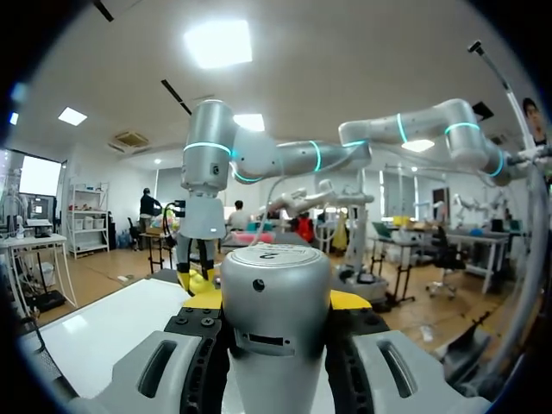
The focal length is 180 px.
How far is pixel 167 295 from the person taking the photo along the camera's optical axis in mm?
386

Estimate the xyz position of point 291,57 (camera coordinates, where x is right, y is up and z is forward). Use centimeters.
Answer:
(12.5, 168.5, 143.5)

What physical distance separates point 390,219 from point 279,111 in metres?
4.149

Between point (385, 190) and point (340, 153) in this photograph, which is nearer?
point (340, 153)

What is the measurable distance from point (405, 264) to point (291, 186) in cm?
366.0

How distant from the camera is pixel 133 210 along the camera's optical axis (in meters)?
4.166

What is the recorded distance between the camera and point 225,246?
1.399m

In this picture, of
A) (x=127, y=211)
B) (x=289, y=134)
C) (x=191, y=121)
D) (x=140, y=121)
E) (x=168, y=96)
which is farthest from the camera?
(x=127, y=211)

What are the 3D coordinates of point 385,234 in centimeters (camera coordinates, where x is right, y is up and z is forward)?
(133.1, -26.5, 204.5)

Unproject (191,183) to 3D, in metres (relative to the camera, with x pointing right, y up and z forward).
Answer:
(-0.157, 0.053, 0.295)

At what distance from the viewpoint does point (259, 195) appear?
5107 mm

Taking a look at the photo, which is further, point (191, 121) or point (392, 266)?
point (392, 266)

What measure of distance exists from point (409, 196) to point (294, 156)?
5.430 m

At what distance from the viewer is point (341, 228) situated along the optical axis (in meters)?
4.194

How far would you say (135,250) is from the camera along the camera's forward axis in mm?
3583

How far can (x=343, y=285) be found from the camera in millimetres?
534

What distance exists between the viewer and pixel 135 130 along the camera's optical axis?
8.349 feet

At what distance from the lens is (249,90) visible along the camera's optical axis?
2.072 meters

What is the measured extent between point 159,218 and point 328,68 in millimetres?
2689

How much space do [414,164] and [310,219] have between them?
3.407 metres

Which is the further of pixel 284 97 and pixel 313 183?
pixel 313 183

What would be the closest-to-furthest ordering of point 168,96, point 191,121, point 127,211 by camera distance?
1. point 191,121
2. point 168,96
3. point 127,211

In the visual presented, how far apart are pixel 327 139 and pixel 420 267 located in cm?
333.6
